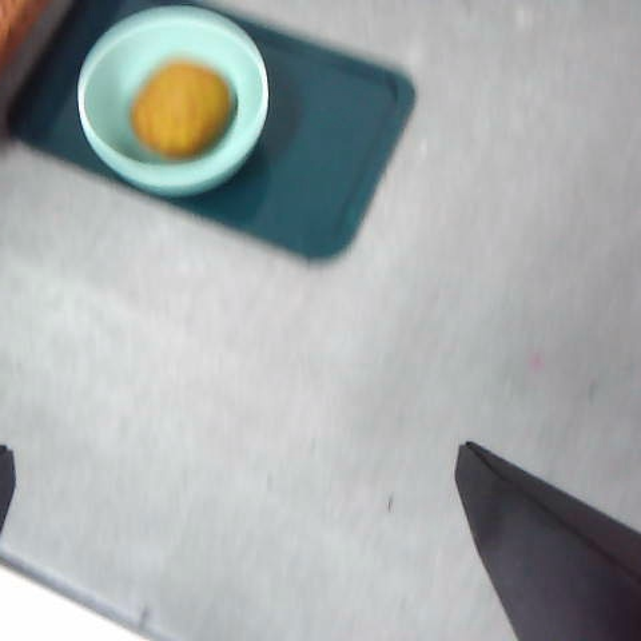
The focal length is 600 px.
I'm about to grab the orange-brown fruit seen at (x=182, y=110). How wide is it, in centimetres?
My estimate is 5.8 centimetres.
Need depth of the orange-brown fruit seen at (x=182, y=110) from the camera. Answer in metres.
Depth: 0.387 metres.
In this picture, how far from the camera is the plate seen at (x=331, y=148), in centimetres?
About 42.9 centimetres.
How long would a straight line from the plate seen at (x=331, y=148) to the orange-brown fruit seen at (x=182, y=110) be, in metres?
It comes to 0.111 metres.
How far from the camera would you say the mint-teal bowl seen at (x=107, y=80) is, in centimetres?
It's about 39.7 centimetres away.
